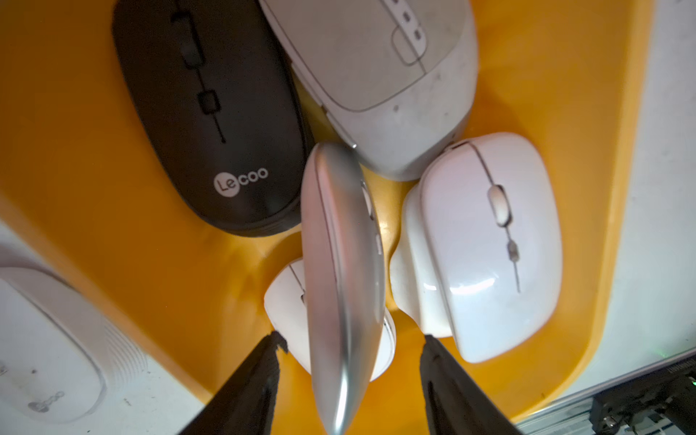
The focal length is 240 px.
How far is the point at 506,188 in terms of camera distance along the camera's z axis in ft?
0.31

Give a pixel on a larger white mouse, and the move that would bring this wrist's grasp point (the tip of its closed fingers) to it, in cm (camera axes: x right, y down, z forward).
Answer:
(486, 245), offset (5.6, -3.8, 0.4)

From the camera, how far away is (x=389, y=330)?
0.472 feet

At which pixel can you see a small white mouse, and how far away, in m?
(285, 300), 0.132 m

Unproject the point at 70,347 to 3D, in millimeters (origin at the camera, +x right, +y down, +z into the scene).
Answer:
(-139, 63, 121)

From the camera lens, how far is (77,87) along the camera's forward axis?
0.07m

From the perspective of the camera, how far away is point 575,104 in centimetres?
8.2

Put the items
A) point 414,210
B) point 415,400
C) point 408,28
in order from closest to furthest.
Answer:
point 408,28 < point 414,210 < point 415,400

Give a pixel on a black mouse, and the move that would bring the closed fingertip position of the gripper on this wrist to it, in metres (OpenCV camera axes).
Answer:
[211, 114], offset (-0.049, -0.084, -0.009)

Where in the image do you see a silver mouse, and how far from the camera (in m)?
[338,262], 0.080 m

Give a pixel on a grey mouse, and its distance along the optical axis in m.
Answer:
(376, 57), 0.079 m

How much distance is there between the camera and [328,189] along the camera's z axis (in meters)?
0.08

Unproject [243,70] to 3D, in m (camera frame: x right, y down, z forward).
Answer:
(-0.037, -0.047, 0.085)

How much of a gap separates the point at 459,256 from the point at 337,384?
0.212ft

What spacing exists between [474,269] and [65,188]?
0.458 feet

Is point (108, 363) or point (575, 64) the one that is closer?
point (575, 64)

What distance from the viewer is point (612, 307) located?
219 millimetres

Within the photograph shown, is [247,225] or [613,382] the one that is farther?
[613,382]

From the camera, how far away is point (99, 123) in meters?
0.08

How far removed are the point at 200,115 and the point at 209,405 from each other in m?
0.08

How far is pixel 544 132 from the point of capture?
9.4 centimetres

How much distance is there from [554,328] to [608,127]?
98 millimetres
